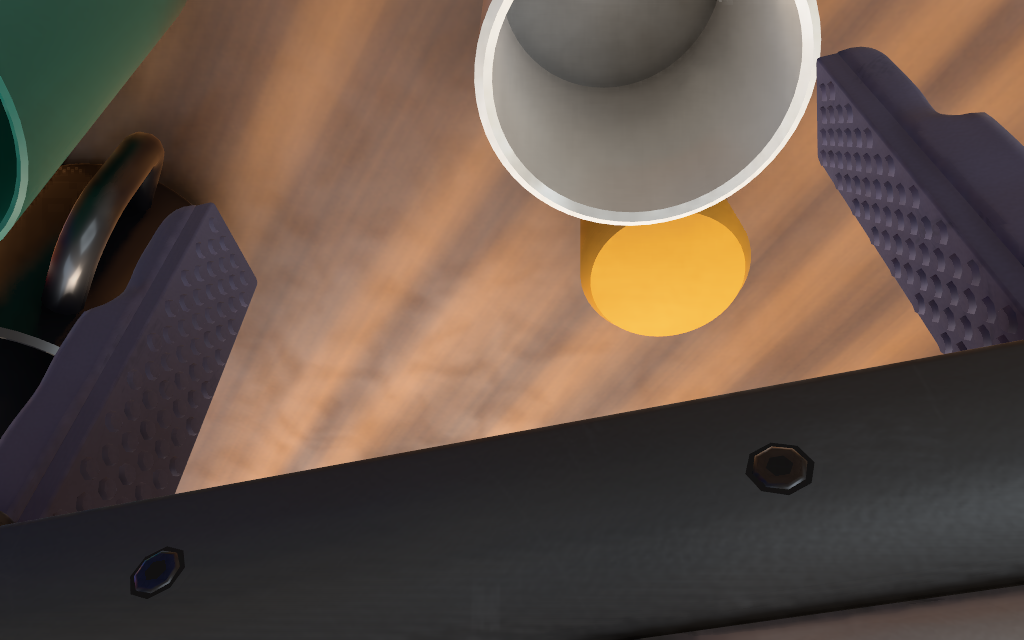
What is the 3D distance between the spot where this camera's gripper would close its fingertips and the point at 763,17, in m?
0.10

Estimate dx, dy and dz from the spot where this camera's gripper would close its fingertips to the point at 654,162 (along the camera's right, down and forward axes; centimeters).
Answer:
(3.9, -1.7, 7.2)

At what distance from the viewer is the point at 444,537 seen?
0.06 meters

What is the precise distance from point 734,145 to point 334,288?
17.3cm

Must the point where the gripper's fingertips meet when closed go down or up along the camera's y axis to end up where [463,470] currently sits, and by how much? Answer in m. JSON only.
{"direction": "down", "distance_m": 0.039}

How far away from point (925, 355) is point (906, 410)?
32.1 centimetres

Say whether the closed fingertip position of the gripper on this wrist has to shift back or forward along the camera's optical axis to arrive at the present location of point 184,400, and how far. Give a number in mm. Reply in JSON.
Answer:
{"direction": "back", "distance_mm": 21}

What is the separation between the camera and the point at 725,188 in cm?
20.1

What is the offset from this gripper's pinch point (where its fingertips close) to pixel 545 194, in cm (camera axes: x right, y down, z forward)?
(0.9, -0.5, 5.1)

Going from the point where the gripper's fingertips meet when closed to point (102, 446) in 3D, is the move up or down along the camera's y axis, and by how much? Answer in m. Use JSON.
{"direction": "down", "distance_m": 0.043}

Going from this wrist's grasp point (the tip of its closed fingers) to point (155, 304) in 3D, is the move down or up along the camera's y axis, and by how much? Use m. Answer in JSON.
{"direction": "down", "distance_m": 0.024}

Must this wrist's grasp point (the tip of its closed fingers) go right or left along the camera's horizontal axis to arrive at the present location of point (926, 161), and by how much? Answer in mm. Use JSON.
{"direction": "right", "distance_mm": 55}

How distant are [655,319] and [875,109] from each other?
15.4cm

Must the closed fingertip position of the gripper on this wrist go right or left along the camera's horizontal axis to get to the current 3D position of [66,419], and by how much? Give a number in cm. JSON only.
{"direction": "left", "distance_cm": 6.0}

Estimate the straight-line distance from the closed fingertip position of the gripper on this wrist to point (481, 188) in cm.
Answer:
14.3

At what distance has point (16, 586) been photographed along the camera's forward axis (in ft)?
0.23

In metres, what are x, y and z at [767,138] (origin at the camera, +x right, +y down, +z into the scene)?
(0.062, -0.044, 0.195)

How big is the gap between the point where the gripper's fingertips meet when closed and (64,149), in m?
0.10

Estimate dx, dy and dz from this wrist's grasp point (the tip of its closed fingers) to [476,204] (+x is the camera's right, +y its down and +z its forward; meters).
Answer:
(-0.013, -0.016, 0.146)

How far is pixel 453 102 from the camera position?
0.27 m
